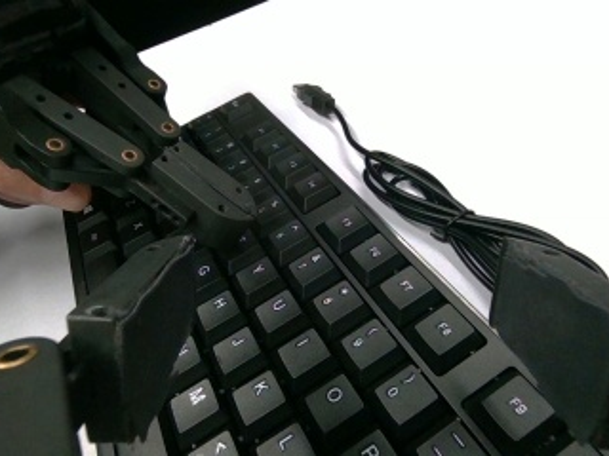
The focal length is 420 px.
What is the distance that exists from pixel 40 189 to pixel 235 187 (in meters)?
0.077

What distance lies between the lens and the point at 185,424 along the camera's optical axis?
0.420ft

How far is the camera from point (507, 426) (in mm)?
108

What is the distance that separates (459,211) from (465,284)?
0.100 feet

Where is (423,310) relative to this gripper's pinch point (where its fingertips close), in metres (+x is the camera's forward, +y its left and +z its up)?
(0.025, -0.031, -0.021)

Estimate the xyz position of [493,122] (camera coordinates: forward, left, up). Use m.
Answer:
(0.225, -0.103, 0.058)

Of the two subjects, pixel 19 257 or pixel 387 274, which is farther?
pixel 19 257

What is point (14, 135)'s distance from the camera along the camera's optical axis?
0.448 ft

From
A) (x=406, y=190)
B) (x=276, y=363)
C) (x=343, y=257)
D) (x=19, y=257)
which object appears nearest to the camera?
(x=276, y=363)

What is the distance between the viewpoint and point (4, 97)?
0.135 metres

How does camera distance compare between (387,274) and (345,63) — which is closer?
(387,274)

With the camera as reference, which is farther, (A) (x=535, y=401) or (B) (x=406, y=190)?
(B) (x=406, y=190)

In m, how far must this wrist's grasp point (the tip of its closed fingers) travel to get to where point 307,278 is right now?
0.043

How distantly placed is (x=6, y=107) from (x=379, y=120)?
183 millimetres

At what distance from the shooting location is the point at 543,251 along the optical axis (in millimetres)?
86

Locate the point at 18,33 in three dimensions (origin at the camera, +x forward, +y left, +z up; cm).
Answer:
(14.7, 10.3, 7.0)

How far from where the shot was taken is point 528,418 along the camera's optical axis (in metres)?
0.108

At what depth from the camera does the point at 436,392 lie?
0.388 ft

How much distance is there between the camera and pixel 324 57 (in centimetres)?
31.1

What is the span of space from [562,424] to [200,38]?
0.397m

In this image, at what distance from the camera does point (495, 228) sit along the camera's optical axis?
6.40 inches

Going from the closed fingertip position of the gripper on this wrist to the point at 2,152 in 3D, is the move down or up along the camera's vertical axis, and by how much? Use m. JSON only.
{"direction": "up", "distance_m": 0.033}

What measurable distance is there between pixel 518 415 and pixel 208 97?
0.907 ft

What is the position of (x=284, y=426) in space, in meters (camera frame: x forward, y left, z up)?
(0.123, 0.006, -0.059)

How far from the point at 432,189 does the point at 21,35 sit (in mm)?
172

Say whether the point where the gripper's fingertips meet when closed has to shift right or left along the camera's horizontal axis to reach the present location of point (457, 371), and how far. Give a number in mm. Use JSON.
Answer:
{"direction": "right", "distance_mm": 37}

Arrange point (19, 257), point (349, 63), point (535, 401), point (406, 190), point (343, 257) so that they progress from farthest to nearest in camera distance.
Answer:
point (349, 63) → point (19, 257) → point (406, 190) → point (343, 257) → point (535, 401)
